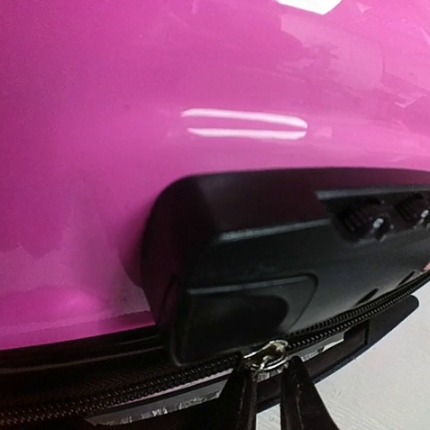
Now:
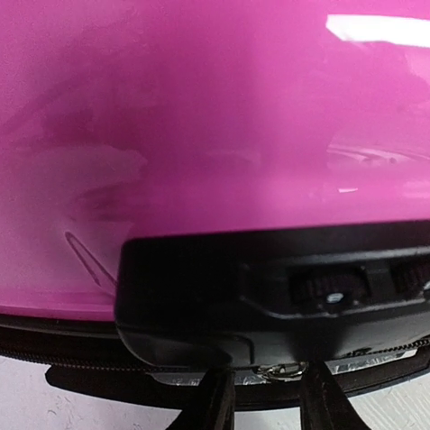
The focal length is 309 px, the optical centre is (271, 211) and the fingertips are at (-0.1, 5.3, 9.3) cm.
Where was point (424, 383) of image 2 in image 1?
[360, 365]
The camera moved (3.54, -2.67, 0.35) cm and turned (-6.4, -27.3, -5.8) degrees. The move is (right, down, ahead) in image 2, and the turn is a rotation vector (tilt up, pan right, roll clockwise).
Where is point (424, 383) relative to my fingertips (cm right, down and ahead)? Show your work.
Match in image 1: (360, 365)
Lens distortion: too large to triangulate
Depth by eye ≈ 18.3 cm
Right of the camera ≈ 11.2 cm
Down from the camera ≈ 12.6 cm
From the fingertips = (right, down, depth) - fingertips = (11.2, 12.6, 18.3) - (-0.1, 5.3, 9.3) = (11.3, 7.3, 9.0) cm
Would the fingertips close on that exact spot? no
